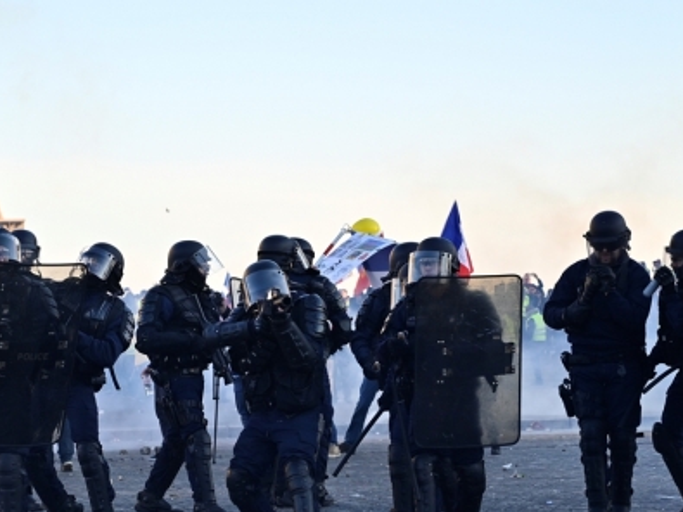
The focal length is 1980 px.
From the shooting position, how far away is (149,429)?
21.5 meters

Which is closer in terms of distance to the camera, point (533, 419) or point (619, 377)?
point (619, 377)

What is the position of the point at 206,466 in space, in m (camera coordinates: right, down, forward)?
(-0.72, 1.13, 10.65)

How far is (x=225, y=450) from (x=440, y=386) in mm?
8270

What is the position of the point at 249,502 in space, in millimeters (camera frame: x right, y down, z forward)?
(-400, 1076, 8656)

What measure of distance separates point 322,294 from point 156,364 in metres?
0.96

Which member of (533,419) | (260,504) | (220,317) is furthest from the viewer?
(533,419)

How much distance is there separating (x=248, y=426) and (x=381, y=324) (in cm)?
103

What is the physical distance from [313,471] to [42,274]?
1.52 metres

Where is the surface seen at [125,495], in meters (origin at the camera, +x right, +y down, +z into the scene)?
(-1.36, 1.51, 12.48)

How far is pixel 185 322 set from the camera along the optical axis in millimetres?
9999

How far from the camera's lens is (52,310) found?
29.2 feet

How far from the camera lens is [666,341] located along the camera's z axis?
9816 millimetres

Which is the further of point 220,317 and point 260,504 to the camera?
point 220,317

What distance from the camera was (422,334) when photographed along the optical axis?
874cm

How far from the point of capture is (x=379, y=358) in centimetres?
893

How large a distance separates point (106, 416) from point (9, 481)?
53.4ft

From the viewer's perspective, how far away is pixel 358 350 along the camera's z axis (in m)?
9.33

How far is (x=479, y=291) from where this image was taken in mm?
8791

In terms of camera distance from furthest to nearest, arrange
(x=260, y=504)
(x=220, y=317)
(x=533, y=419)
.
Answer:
(x=533, y=419) → (x=220, y=317) → (x=260, y=504)

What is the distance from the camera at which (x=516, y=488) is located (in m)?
12.5

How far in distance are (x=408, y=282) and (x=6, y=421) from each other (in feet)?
6.24
